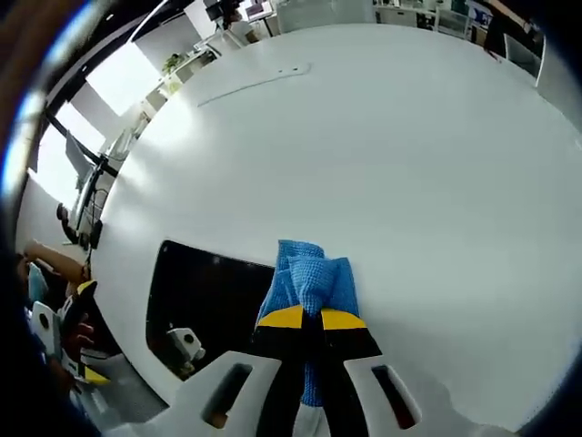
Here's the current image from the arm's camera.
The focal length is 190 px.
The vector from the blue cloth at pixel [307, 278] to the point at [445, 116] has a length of 25.1 cm.
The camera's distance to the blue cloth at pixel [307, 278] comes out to 10.4 cm.
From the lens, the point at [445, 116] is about 16.4 cm away.
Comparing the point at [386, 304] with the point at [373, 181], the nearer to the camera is the point at [386, 304].
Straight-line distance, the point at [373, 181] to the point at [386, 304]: 10.3 cm.
